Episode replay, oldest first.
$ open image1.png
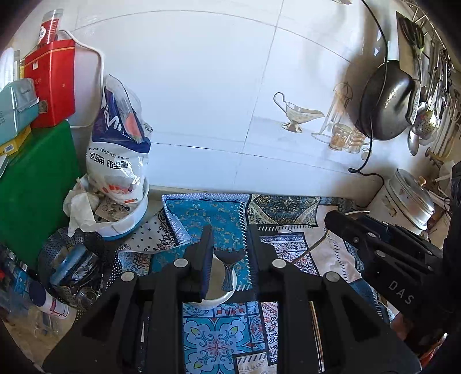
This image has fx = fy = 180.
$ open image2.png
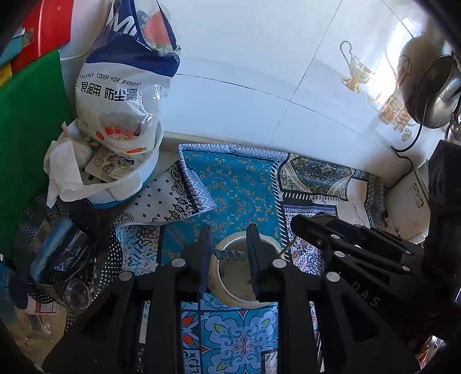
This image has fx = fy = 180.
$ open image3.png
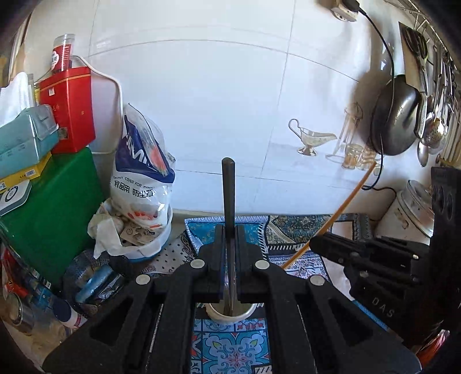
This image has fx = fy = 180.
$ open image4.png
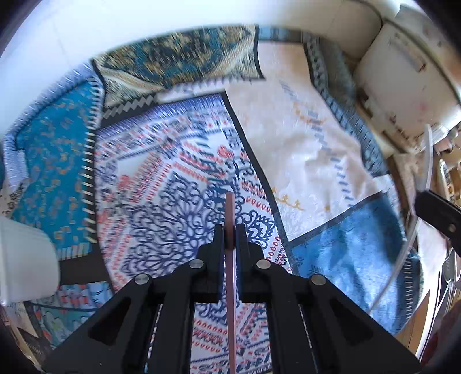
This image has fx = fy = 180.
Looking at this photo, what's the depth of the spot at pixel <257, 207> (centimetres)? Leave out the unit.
15.9

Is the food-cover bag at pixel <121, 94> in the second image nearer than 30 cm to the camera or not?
Yes

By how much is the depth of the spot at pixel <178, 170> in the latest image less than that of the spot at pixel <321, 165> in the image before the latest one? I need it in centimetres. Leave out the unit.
24.2

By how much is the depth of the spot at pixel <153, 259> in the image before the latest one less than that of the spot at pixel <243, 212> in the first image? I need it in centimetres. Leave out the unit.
15.0

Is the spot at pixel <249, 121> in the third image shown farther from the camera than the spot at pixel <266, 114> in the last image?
Yes

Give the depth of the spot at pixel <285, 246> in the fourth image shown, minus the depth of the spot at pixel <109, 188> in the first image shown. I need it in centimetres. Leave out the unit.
-13.2

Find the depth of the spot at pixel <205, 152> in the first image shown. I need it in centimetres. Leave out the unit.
39.4

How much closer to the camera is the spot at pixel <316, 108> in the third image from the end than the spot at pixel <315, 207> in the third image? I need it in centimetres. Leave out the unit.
20.3

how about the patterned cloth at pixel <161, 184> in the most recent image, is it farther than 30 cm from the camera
No

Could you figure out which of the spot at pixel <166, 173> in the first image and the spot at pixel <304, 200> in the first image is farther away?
spot at pixel <304, 200> in the first image

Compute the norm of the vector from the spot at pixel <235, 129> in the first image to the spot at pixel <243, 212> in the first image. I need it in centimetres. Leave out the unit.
23.7

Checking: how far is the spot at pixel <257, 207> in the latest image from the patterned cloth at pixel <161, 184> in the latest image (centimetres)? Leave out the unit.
9.1

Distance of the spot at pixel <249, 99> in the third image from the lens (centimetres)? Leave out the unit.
31.5

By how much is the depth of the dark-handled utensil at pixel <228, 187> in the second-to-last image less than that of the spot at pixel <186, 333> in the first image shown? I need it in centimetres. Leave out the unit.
13.1

